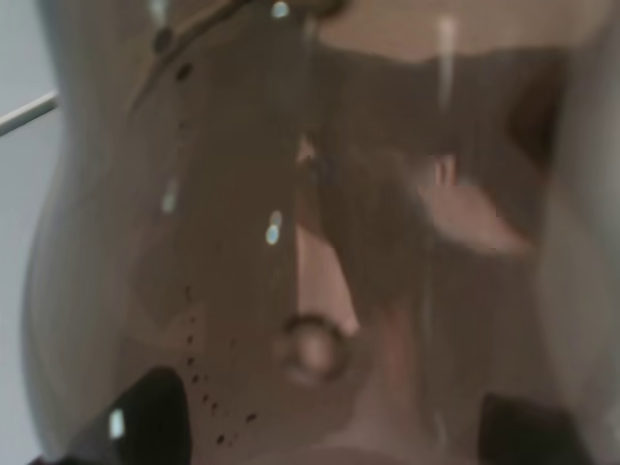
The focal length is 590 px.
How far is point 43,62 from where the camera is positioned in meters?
0.299
